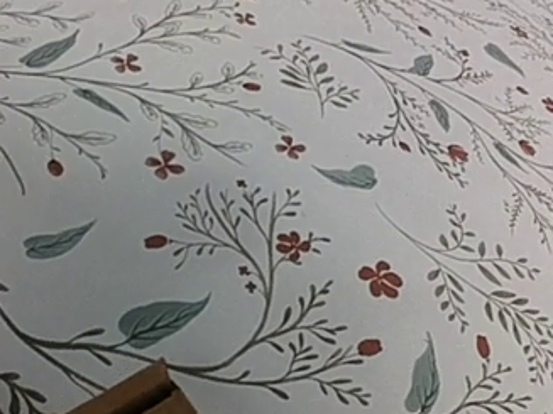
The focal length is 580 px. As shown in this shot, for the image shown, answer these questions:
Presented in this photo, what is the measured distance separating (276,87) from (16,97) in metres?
0.117

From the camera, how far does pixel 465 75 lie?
0.320m

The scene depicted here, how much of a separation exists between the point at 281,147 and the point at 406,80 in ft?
0.322

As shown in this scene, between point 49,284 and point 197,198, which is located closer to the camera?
point 49,284

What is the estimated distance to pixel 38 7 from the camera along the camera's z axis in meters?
0.261

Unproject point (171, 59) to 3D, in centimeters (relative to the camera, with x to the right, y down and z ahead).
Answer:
(-4.7, -6.9, 25.9)

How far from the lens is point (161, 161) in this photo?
0.722ft

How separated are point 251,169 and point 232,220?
0.027m

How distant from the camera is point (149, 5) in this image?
0.926 feet

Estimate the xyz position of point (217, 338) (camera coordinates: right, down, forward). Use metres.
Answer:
(-0.019, 0.042, 0.181)

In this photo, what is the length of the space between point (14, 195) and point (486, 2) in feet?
1.168

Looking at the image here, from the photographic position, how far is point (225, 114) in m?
0.245

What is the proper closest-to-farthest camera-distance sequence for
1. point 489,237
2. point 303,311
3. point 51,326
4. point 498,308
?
point 51,326 < point 303,311 < point 498,308 < point 489,237

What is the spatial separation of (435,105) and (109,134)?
0.546 ft

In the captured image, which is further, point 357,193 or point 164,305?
point 357,193

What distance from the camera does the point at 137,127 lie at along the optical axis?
22.8 cm

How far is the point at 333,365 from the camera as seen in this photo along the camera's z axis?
7.35 inches

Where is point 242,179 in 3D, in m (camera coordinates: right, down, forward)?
(-0.013, -0.011, 0.225)

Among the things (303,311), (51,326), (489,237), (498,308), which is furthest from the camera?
(489,237)

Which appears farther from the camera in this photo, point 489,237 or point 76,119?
point 489,237

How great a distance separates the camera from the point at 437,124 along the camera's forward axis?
283 millimetres

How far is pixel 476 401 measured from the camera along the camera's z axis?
0.633ft

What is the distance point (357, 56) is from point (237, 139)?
101 millimetres
